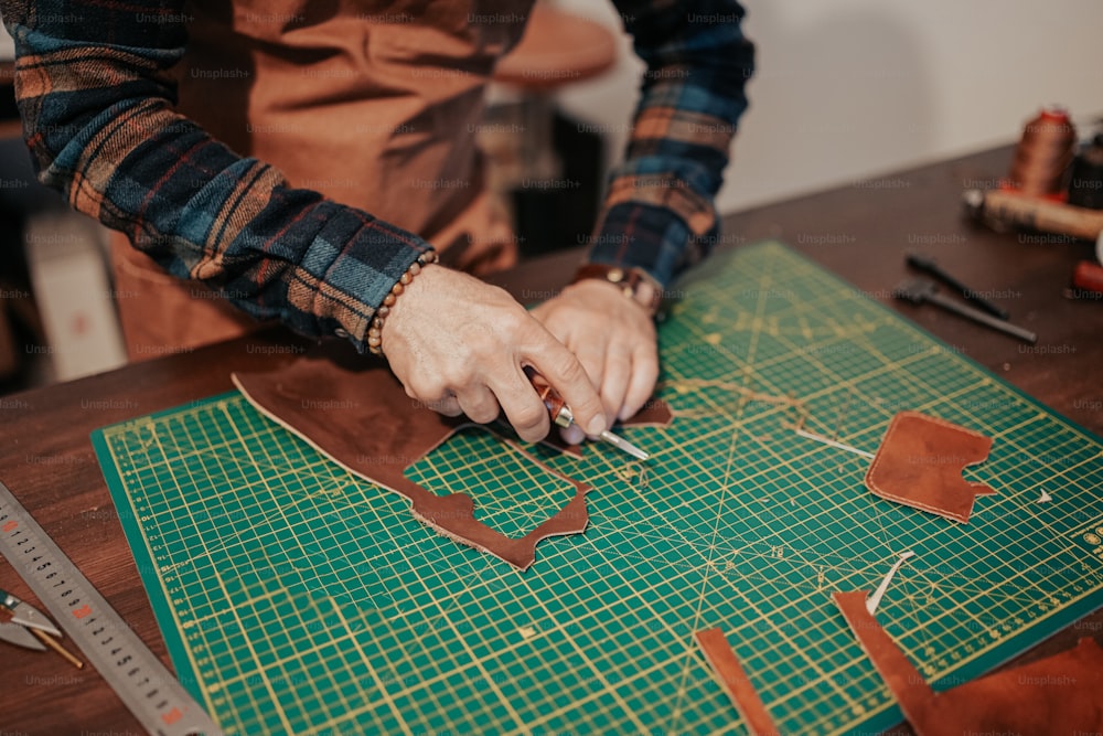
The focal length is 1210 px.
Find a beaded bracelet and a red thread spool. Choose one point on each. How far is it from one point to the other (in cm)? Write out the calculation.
Beaded bracelet: pixel (392, 298), depth ≈ 71.3 cm
Red thread spool: pixel (1043, 155), depth ≈ 99.6 cm
Difference in the image plane ≈ 51.6 cm
Depth difference = 99.6 - 71.3 = 28.3 cm
Straight-line distance = √(difference in the image plane² + depth difference²) = √(51.6² + 28.3²) = 58.9 cm
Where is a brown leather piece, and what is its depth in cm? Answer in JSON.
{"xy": [388, 433], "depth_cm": 75.5}
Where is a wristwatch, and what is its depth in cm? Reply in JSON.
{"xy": [627, 283], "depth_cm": 83.7}
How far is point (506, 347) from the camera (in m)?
0.709
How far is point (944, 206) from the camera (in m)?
1.037
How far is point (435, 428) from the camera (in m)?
0.761
